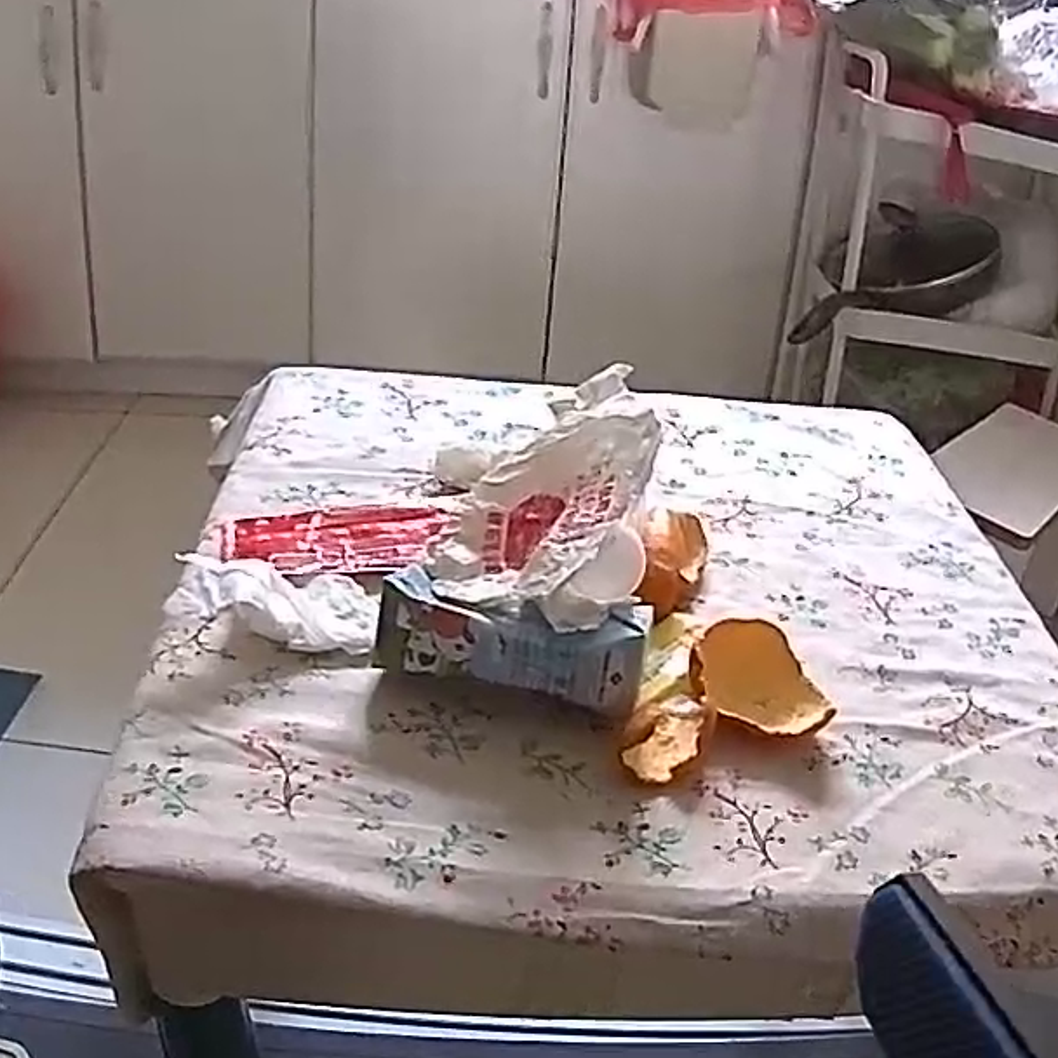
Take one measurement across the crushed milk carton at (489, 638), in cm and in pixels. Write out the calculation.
True span ~ 12.4 cm
Endpoints: (377, 619), (645, 666)
Span in the image = sqrt((645 - 377)**2 + (666 - 619)**2) = 272 px
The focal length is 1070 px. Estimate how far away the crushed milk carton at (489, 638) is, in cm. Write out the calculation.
Depth = focal length * true span / span in the image = 1070 * 12.4 / 272 = 48.8 cm
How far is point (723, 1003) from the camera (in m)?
0.419
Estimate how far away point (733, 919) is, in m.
0.396
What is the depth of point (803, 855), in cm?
42.2
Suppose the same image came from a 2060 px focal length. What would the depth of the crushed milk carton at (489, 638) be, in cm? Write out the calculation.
Depth = focal length * true span / span in the image = 2060 * 12.4 / 272 = 93.9 cm
